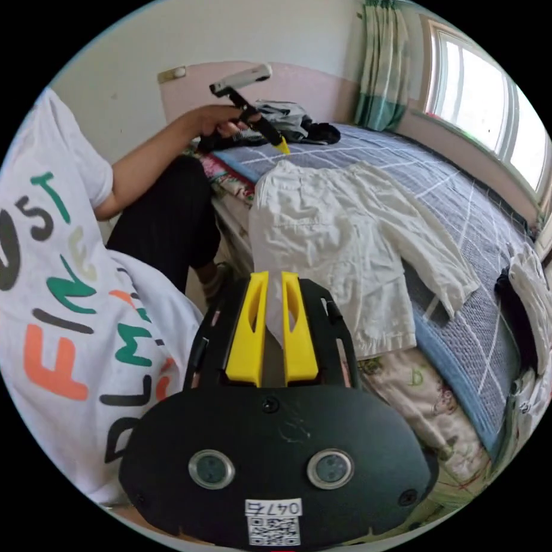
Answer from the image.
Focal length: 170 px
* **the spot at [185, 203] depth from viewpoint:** 12.7 in
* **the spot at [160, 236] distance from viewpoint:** 10.9 in
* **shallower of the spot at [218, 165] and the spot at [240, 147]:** the spot at [218, 165]
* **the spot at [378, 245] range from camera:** 9.1 in
